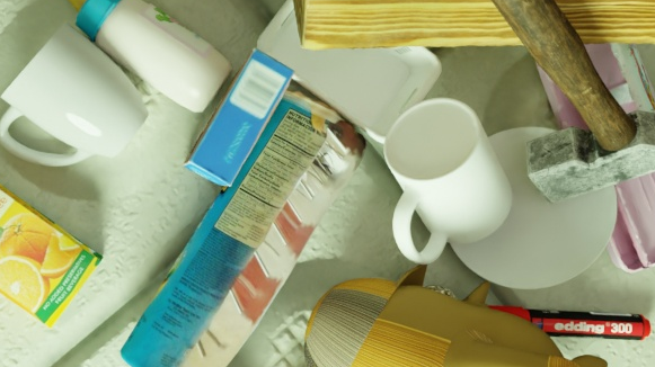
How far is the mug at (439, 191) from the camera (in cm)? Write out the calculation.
Endpoints: (410, 108), (472, 242)
Actual size ≈ 11.0 cm
Apparent size = √((472 − 410)² + (242 − 108)²) = 148 px
Focal length ≈ 1030 px
Depth = focal length × actual size / apparent size = 1030 × 11.0 / 148 = 76.6 cm
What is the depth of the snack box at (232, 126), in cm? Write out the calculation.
Endpoints: (275, 60), (205, 179)
Actual size ≈ 9.9 cm
Apparent size = √((275 − 205)² + (179 − 60)²) = 138 px
Depth = focal length × actual size / apparent size = 1030 × 9.9 / 138 = 73.9 cm
